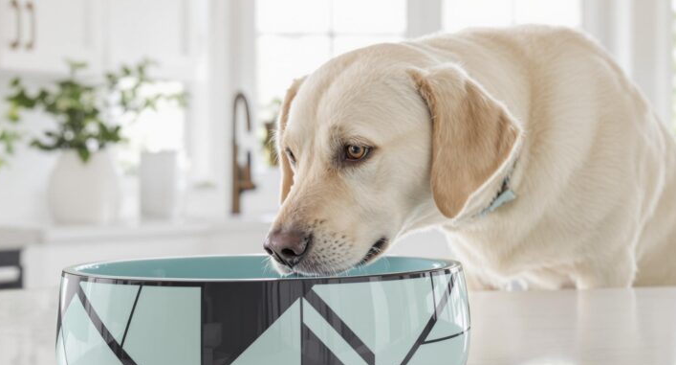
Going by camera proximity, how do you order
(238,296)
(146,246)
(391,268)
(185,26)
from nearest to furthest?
(238,296), (391,268), (146,246), (185,26)

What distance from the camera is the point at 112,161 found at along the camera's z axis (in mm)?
3268

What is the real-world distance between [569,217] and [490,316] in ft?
1.91

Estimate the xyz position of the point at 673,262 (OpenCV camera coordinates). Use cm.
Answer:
(58, 14, 160)

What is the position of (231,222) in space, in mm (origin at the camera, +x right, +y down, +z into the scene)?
(-406, 154, 3501)

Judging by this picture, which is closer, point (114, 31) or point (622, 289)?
point (622, 289)

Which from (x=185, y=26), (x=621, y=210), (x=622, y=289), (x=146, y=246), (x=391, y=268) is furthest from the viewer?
(x=185, y=26)

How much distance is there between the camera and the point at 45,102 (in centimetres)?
315

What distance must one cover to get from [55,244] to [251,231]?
2.81ft

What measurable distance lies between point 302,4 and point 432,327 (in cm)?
412

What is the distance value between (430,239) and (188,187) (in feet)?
4.65

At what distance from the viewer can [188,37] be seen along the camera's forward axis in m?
3.96

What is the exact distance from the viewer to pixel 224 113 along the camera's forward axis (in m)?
4.41

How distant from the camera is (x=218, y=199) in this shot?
4.37m

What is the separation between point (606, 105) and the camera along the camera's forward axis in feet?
4.44

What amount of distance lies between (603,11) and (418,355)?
174 inches

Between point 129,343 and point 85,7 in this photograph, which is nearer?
point 129,343

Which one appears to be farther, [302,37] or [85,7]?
[302,37]

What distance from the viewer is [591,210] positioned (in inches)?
51.9

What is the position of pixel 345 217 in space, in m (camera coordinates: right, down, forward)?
(0.01, 0.04, 1.05)

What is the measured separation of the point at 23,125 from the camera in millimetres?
3572

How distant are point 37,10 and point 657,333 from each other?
9.66 feet

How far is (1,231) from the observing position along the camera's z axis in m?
2.74
